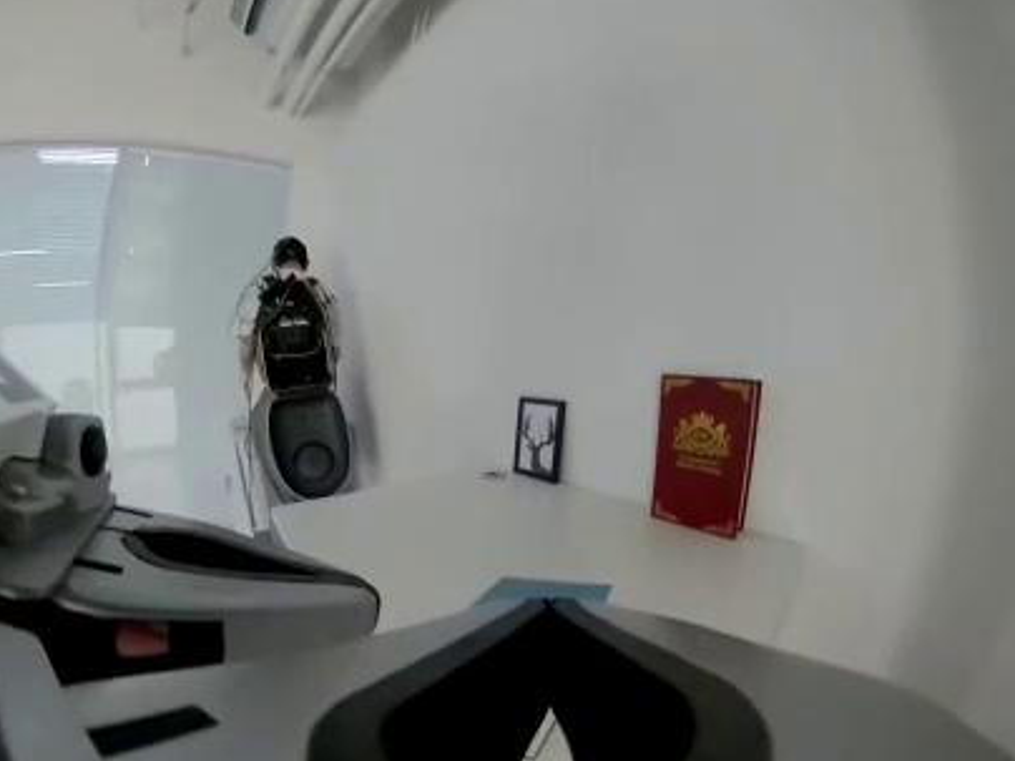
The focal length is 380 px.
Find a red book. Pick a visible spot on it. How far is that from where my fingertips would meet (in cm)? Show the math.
Where the fingertips would meet: at (534, 599), depth ≈ 10.7 cm
Red book: at (709, 415), depth ≈ 62.2 cm
Ahead = object depth - fingertip depth = 62.2 - 10.7 = 51.5 cm
Right of the fingertips ≈ 26.5 cm
Down from the fingertips ≈ -6.2 cm
Total distance = √(ahead² + right² + down²) = √(51.5² + 26.5² + (-6.2)²) = 58.2 cm
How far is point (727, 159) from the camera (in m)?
0.58
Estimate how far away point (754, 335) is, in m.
0.60
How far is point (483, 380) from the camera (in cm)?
109.1
